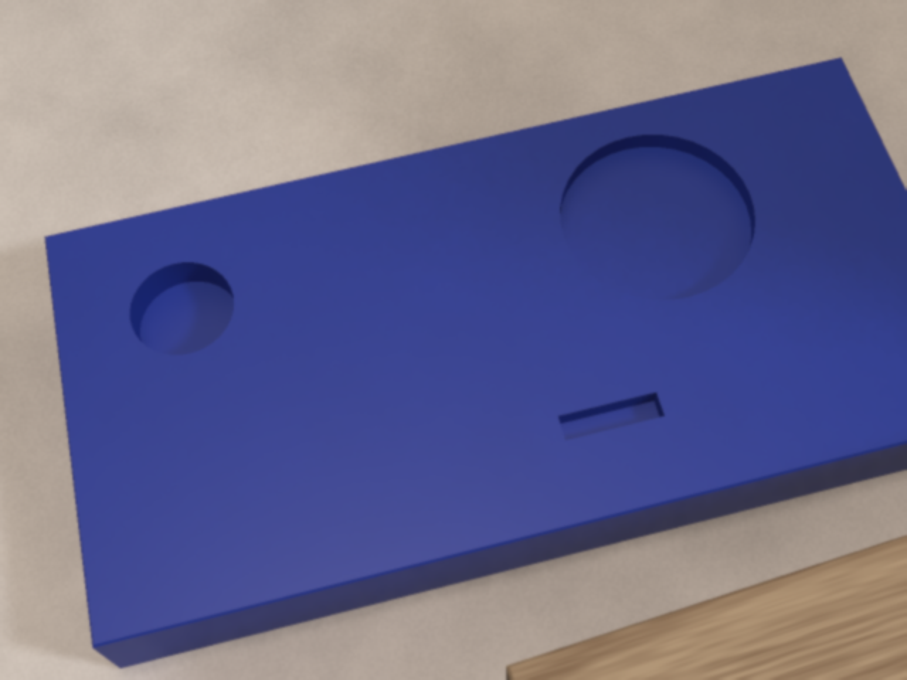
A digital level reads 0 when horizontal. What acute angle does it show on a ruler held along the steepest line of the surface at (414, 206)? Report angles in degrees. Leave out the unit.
0
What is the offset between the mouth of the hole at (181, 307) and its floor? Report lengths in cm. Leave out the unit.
1
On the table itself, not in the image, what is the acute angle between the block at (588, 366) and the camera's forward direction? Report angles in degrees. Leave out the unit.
80
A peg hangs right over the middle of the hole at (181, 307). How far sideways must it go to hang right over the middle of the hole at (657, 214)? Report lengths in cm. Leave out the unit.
11
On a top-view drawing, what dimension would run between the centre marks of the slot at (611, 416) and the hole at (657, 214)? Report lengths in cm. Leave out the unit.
5
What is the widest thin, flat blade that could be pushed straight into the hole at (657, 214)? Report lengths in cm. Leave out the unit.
4
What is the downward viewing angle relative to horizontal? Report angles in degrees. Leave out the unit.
64
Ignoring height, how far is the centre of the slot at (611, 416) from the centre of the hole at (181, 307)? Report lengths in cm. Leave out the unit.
10
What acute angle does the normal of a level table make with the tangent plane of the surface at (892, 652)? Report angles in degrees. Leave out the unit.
90
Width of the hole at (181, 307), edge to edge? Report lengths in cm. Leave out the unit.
2
